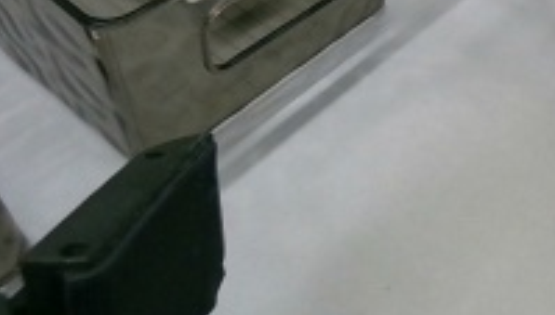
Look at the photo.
**Question:** What's the distance to pixel (x=34, y=62) from the camera position?
**Answer:** 266 millimeters

**Question:** So how far away from us is pixel (x=553, y=71) in this picture?
**Answer:** 277 millimeters

**Question:** Which is closer: pixel (x=461, y=20), pixel (x=115, y=26)?
**Answer:** pixel (x=115, y=26)

**Question:** Okay, pixel (x=375, y=291) versus pixel (x=363, y=6): which one's closer to the camera?
**Answer:** pixel (x=375, y=291)

**Question:** Tell me the distance between the camera and pixel (x=497, y=4).
**Answer:** 309 millimeters

